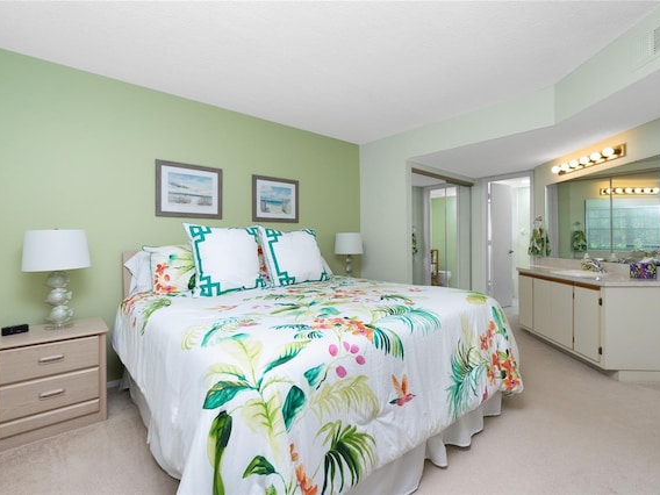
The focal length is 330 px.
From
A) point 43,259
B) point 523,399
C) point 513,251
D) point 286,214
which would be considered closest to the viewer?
point 43,259

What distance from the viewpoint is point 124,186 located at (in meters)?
2.60

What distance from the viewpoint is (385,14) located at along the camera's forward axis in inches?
73.2

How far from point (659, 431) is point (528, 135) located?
93.0 inches

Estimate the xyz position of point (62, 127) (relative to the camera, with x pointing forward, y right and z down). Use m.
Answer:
(2.34, -1.90, -0.86)

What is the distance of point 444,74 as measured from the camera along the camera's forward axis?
252 cm

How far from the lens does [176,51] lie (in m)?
2.20

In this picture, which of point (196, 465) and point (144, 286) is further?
point (144, 286)

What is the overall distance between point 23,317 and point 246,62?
7.57ft

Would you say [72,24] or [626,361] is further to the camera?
[626,361]

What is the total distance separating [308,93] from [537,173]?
10.8 feet

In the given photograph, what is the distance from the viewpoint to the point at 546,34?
205cm

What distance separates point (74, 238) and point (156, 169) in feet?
3.07

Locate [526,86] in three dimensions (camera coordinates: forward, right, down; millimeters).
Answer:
(2723, 1628, -1332)

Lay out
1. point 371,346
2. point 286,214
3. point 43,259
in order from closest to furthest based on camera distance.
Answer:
1. point 371,346
2. point 43,259
3. point 286,214

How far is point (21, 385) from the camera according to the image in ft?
5.93

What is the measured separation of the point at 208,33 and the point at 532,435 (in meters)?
3.05

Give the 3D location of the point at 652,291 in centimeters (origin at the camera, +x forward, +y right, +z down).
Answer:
(260, 255, 34)

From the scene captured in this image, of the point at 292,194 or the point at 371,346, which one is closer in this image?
the point at 371,346

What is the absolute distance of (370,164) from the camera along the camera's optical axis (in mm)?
4250

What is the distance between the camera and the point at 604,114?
2540 mm

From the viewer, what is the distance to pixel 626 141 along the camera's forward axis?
301 cm

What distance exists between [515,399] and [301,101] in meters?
2.95
